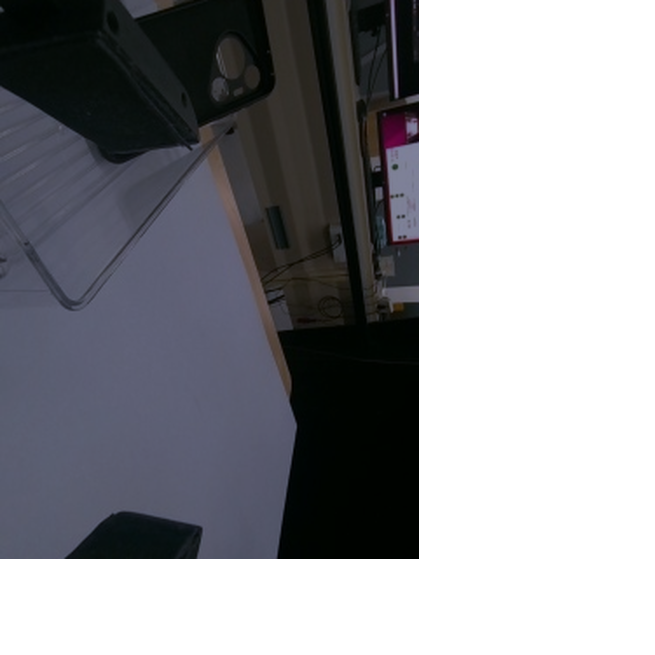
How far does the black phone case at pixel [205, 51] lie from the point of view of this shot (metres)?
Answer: 0.288 m
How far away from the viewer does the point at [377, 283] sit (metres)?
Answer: 1.856 m
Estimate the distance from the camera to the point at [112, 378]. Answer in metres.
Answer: 0.264 m
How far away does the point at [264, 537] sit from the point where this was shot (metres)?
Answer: 0.511 m
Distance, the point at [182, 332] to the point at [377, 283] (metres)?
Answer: 1.724 m
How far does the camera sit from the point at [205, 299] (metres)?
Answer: 0.410 m
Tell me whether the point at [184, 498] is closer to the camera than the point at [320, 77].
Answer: Yes
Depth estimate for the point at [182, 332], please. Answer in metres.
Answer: 0.359 m
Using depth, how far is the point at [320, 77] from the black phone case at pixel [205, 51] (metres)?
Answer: 0.854 m
